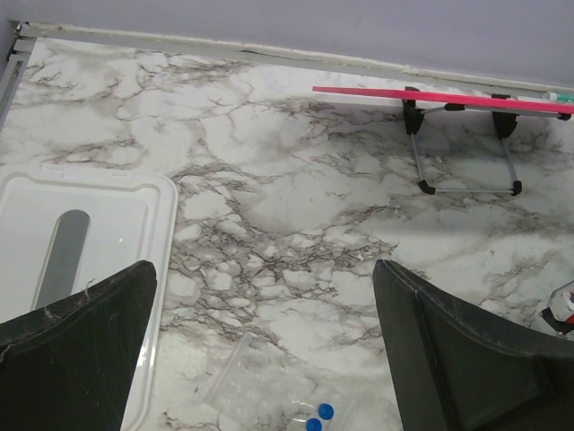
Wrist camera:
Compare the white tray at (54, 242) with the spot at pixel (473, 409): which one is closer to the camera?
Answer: the spot at pixel (473, 409)
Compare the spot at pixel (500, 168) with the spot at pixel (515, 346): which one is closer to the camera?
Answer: the spot at pixel (515, 346)
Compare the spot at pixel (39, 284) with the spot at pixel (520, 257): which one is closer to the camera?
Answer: the spot at pixel (39, 284)
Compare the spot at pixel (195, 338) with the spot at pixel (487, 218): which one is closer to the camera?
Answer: the spot at pixel (195, 338)
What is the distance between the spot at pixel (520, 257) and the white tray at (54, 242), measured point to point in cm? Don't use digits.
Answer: fifty-eight centimetres
